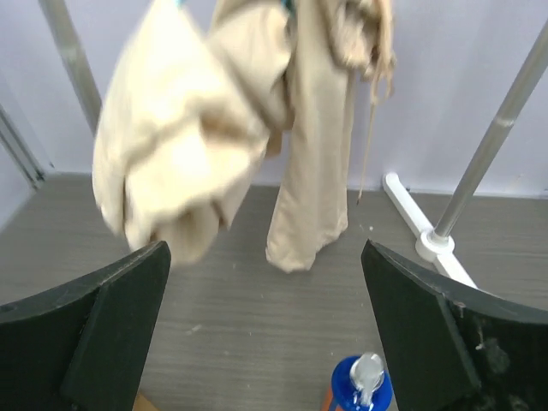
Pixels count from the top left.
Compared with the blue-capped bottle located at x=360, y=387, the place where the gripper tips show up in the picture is higher.
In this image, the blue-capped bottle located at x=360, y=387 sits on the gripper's right.
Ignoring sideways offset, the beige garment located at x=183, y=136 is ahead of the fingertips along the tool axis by 2.3 inches.
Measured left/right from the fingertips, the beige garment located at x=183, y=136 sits 1.7 inches to the left.
